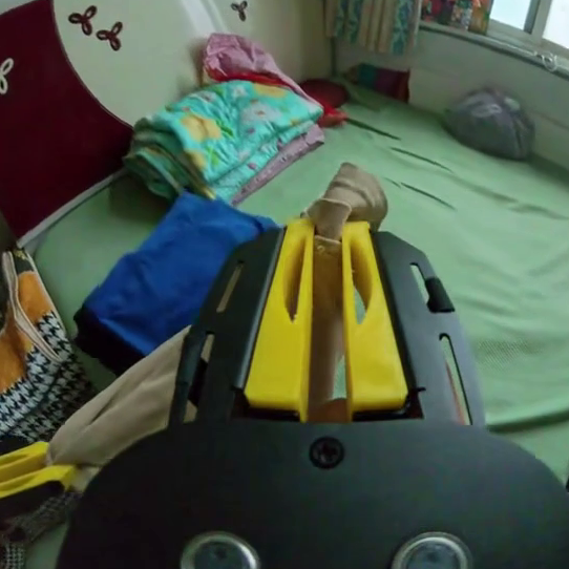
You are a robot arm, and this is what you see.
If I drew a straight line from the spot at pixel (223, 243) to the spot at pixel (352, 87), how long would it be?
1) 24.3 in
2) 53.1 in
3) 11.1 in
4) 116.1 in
2)
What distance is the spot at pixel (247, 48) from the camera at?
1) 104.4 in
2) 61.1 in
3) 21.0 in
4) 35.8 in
4)
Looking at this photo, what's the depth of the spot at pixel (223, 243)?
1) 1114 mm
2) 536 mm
2)
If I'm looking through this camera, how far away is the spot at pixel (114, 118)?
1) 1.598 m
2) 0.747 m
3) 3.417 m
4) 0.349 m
2)
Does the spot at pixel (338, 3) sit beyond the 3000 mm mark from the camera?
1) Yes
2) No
2)
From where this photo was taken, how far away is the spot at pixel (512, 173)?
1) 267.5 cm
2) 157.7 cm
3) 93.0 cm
3)
